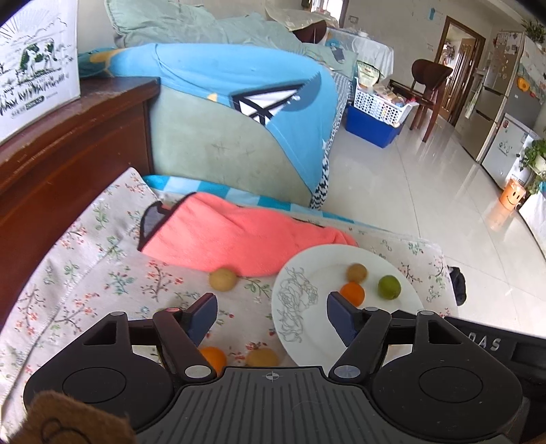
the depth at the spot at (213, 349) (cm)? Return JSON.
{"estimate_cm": 21.2}

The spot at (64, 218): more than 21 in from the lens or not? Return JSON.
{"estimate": false}

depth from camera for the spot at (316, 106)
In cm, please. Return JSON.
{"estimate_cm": 32.6}

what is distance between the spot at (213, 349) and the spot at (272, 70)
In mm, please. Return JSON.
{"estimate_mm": 352}

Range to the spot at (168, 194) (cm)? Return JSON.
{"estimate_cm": 40.1}

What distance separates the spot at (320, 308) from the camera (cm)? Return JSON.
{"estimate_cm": 28.6}

